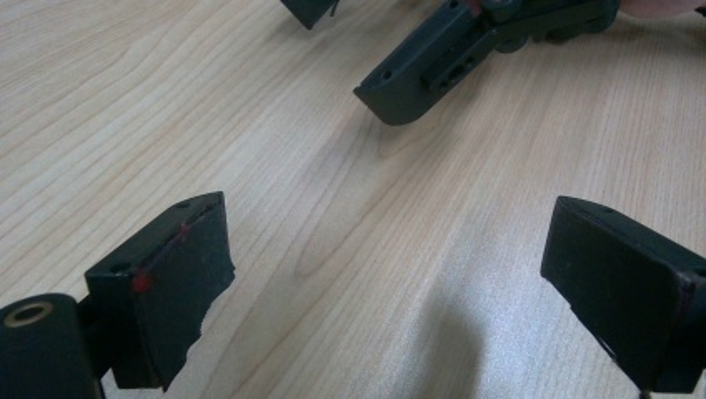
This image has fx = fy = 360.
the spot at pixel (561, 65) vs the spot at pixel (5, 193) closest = the spot at pixel (5, 193)
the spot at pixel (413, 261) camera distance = 12.5 cm
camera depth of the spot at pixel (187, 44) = 17.4 cm
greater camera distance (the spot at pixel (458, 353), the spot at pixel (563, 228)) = the spot at pixel (458, 353)
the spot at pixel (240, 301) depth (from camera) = 11.3 cm
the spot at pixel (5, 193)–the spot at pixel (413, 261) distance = 14.5 cm
